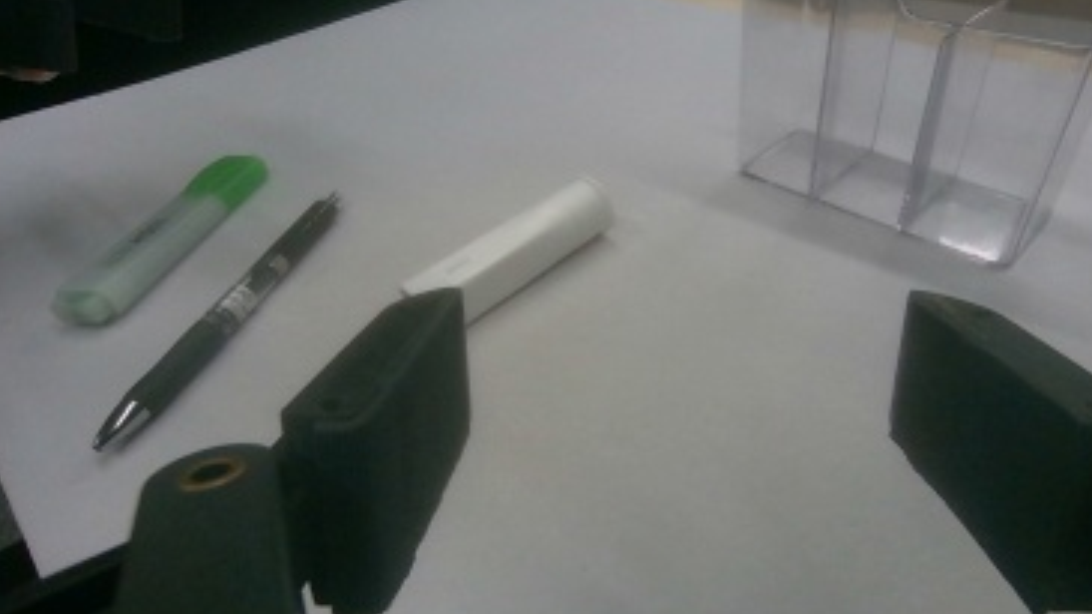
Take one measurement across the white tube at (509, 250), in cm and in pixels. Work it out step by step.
Actual span ~ 2.4 cm
Edges: (496, 229), (529, 283)
Span in the image = sqrt((529 - 496)**2 + (283 - 229)**2) = 63 px
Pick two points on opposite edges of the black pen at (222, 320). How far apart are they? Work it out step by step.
Actual span ~ 13.9 cm
Edges: (100, 449), (337, 200)
Span in the image = sqrt((337 - 100)**2 + (449 - 200)**2) = 344 px
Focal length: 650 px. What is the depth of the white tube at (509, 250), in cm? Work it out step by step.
Depth = focal length * actual span / span in the image = 650 * 2.4 / 63 = 24.8 cm
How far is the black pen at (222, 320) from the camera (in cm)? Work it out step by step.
Depth = focal length * actual span / span in the image = 650 * 13.9 / 344 = 26.3 cm
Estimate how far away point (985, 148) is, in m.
0.23
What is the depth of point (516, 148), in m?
0.35
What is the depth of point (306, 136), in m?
0.38
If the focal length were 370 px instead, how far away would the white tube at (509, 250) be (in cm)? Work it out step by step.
Depth = focal length * actual span / span in the image = 370 * 2.4 / 63 = 14.1 cm
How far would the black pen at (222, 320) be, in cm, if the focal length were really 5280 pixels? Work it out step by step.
Depth = focal length * actual span / span in the image = 5280 * 13.9 / 344 = 213.3 cm
